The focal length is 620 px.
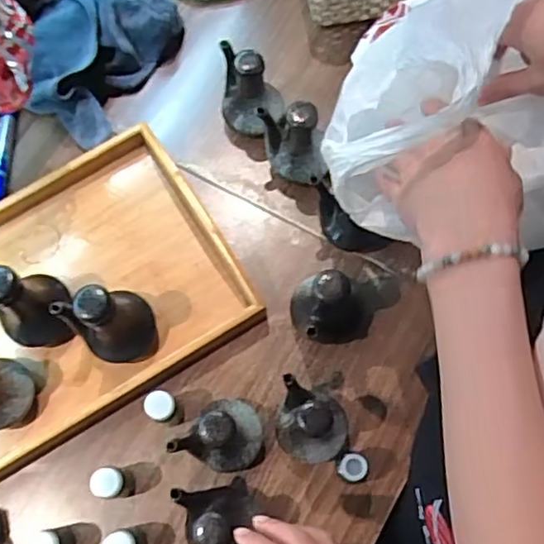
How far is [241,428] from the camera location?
55.3 cm

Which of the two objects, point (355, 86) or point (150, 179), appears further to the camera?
point (150, 179)

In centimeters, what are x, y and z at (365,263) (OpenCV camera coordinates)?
(9.5, -0.8, 63.8)

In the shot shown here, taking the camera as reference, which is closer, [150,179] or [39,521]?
[39,521]

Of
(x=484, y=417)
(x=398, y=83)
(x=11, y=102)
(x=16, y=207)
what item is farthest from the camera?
(x=16, y=207)

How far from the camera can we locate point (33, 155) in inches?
27.14

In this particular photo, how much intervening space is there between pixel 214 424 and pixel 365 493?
172 mm

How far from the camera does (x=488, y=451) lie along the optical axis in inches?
13.91

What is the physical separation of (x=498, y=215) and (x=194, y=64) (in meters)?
0.466

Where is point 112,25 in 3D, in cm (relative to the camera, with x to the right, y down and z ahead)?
(-16.8, -25.7, 66.0)

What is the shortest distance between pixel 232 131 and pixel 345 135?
8.52 inches

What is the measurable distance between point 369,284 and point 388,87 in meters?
0.224

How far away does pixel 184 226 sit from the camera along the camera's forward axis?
0.649 metres

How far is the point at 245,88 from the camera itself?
645mm

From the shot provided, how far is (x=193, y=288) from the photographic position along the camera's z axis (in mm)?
629

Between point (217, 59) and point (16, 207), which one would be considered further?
point (217, 59)

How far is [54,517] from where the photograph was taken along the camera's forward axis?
1.851 feet

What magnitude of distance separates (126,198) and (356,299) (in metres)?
0.267

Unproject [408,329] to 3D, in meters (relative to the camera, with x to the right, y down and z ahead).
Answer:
(0.136, 0.058, 0.616)

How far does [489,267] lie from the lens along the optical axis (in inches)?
13.84

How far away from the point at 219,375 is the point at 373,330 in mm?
160

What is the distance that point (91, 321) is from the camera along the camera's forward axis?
51.9cm

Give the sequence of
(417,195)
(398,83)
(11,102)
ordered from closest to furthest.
(417,195) < (398,83) < (11,102)
